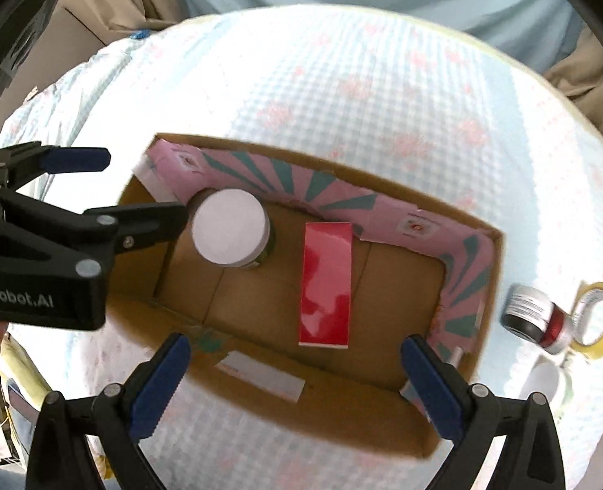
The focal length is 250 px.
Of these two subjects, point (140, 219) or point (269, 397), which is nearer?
point (140, 219)

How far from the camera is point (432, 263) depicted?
216mm

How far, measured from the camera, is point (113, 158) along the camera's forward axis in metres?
0.34

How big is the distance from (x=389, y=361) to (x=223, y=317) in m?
0.17

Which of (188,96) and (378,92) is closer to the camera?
(378,92)

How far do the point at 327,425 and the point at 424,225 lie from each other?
0.15 m

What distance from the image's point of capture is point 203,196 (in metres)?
0.27

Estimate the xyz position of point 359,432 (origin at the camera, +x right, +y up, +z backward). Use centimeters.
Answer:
(3.8, -11.7, -12.3)

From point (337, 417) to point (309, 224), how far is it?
150mm

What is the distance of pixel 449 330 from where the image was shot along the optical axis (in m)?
0.16

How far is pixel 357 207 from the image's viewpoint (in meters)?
0.19

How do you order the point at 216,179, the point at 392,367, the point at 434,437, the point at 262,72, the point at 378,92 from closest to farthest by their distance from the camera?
1. the point at 434,437
2. the point at 392,367
3. the point at 216,179
4. the point at 378,92
5. the point at 262,72

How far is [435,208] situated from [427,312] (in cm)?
10.9

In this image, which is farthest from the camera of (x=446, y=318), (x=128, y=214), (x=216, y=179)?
(x=216, y=179)

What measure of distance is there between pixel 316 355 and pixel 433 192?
0.20 m

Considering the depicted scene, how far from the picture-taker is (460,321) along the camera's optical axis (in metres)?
0.15

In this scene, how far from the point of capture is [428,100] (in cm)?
26.4

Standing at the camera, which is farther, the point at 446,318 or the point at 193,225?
the point at 193,225

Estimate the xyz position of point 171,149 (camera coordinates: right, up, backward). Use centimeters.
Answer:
(-12.6, 9.6, -21.0)

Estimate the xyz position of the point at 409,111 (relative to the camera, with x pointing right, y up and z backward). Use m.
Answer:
(0.137, 0.172, -0.264)

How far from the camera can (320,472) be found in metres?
0.18

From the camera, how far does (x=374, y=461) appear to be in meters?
0.17

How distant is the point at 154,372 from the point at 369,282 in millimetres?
191
